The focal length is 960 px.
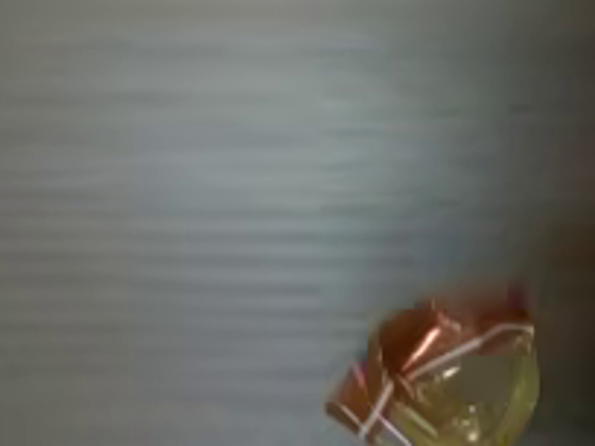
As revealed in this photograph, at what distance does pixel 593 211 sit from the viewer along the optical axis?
0.133m

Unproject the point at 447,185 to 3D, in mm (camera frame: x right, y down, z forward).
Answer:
(22, -6, 138)

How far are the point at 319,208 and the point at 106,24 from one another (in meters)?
0.041

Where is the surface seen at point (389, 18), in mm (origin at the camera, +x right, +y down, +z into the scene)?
(13, -29, 137)

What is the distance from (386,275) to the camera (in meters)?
0.143

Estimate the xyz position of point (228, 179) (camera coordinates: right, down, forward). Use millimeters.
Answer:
(-9, -7, 147)

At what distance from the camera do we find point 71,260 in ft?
0.510

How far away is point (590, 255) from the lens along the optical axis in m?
0.134

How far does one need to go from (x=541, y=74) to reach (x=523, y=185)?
0.64 inches

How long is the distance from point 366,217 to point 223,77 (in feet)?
0.096

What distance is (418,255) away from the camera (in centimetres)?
14.1

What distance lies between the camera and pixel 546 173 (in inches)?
5.29

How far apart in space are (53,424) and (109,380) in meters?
0.012

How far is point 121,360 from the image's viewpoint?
0.156m

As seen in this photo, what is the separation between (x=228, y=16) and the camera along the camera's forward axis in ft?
0.469

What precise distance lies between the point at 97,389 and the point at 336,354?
0.125ft

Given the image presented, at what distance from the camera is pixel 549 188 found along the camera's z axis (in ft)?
0.441

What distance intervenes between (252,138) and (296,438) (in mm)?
46
